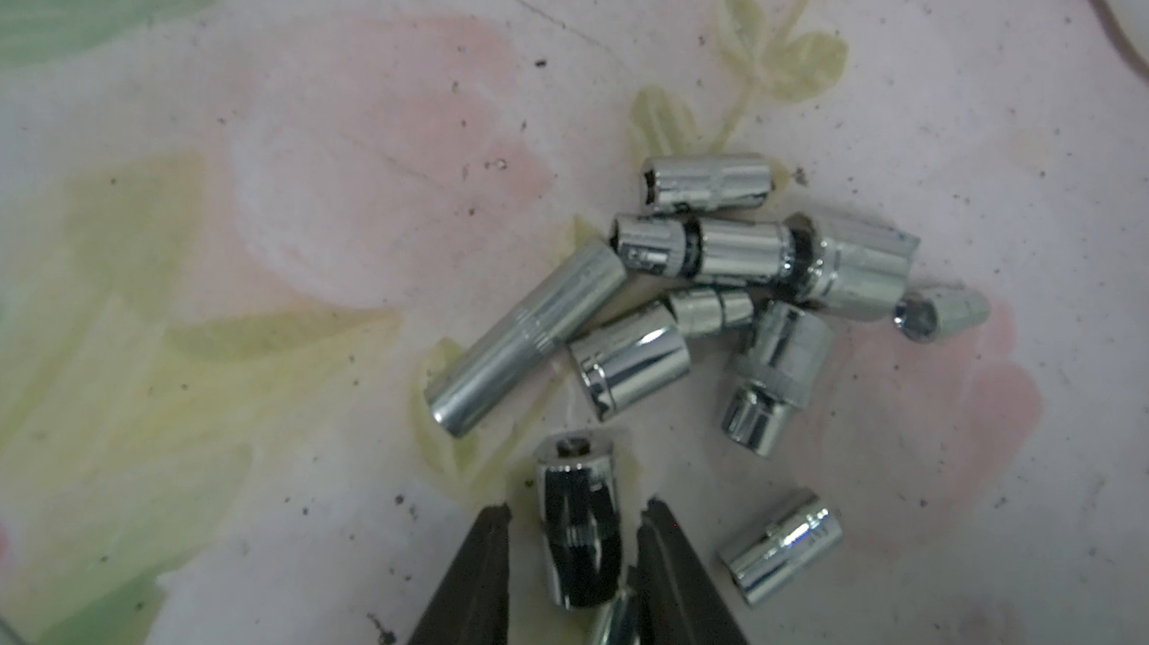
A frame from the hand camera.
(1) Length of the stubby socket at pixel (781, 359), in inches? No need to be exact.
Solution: approx. 1 in
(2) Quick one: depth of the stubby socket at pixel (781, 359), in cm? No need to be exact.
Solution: approx. 10 cm
